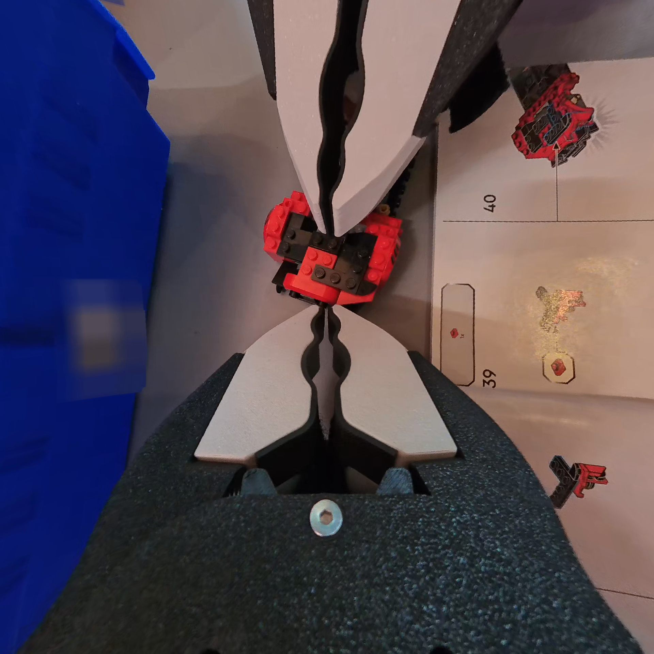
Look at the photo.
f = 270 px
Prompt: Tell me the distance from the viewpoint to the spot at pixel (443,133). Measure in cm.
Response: 16.1 centimeters

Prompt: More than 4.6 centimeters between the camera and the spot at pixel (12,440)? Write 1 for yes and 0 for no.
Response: 1

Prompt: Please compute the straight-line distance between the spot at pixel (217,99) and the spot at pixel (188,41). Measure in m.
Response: 0.055 meters

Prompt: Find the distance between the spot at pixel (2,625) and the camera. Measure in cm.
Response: 10.4 centimeters

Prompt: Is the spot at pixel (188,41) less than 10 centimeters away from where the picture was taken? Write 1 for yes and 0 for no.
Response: 0

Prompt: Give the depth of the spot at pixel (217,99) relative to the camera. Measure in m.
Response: 0.188 meters

